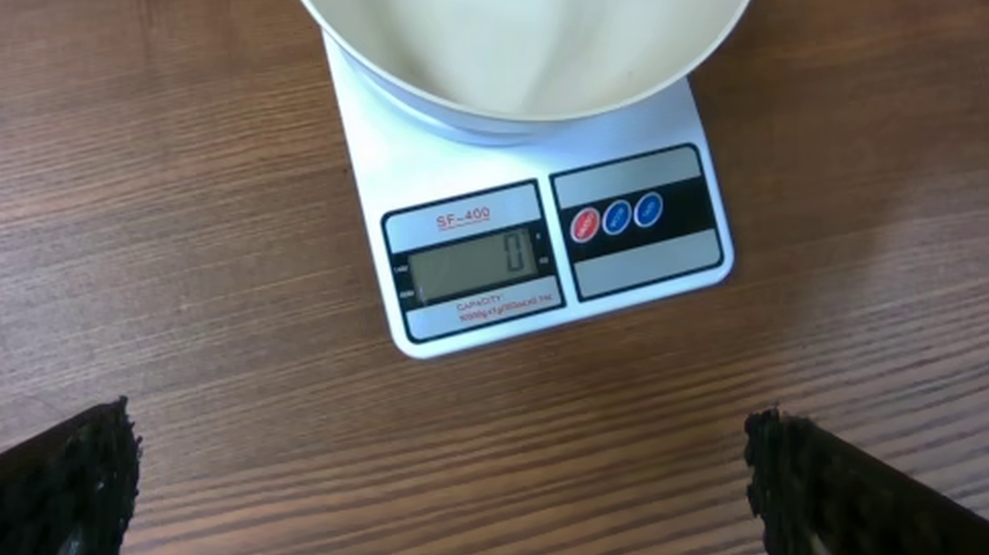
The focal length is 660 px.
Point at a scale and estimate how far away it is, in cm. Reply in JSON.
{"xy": [535, 233], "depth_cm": 27.8}
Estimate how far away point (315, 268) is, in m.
0.289
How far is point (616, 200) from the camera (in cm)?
28.3
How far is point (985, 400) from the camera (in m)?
0.302
